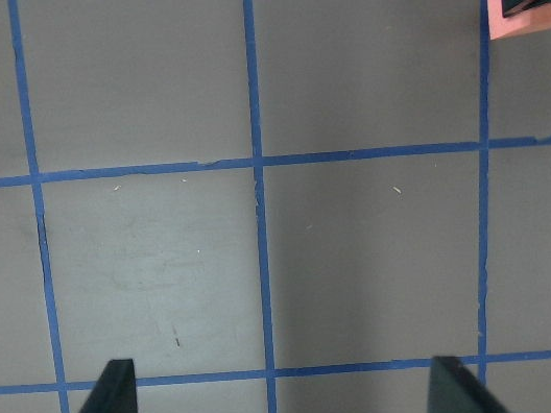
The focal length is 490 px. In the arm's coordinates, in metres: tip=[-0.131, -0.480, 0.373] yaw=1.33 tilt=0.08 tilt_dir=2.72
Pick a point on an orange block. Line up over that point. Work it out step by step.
Orange block: pixel (547, 16)
Going straight down, the gripper lands at: (260, 239)
Gap right in the picture ≈ 0.203 m
Gap up in the picture ≈ 0.174 m
Picture right, in the arm's axes = (cos(yaw), sin(yaw)) = (cos(1.33), sin(1.33)) = (0.238, 0.971)
Picture up, in the arm's axes = (-sin(yaw), cos(yaw)) = (-0.971, 0.238)
Move = gap right × picture right + gap up × picture up = 0.203 × (0.238, 0.971) + 0.174 × (-0.971, 0.238) = (-0.121, 0.239) m
New position = tip + move = (-0.131, -0.480) + (-0.121, 0.239) = (-0.252, -0.241) m
Length of the move = √((-0.121)² + 0.239²) = 0.268 m
Lined up already (within 0.02 m)? 0.268 ≥ 0.02, so no
